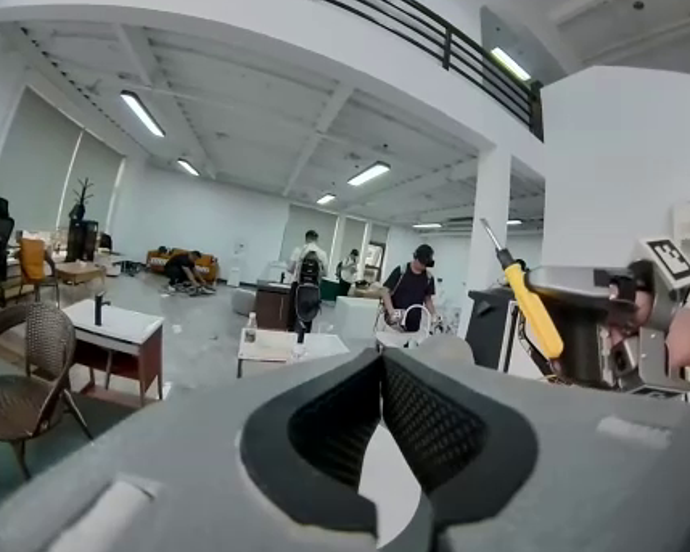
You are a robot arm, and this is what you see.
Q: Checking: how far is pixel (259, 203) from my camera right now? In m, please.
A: 5.50 m
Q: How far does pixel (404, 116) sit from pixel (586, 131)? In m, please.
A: 2.12 m
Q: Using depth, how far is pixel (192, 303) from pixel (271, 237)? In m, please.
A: 2.21 m
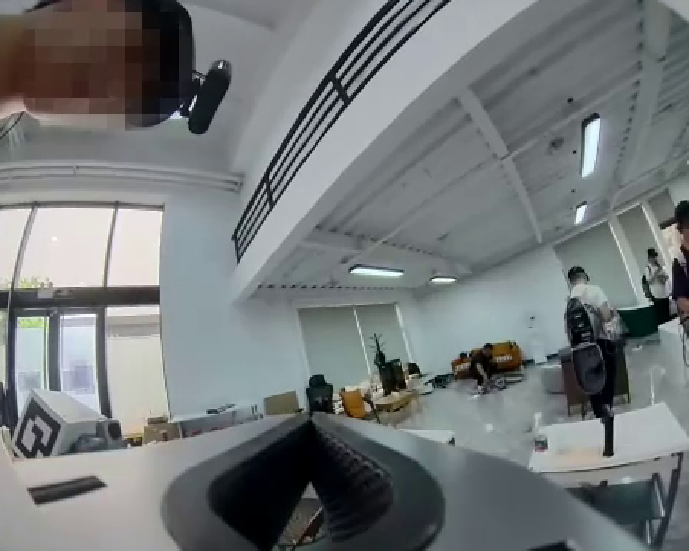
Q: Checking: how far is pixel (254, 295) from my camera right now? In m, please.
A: 4.02 m
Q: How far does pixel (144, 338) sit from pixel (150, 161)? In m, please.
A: 3.20 m
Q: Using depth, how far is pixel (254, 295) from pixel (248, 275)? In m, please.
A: 1.02 m
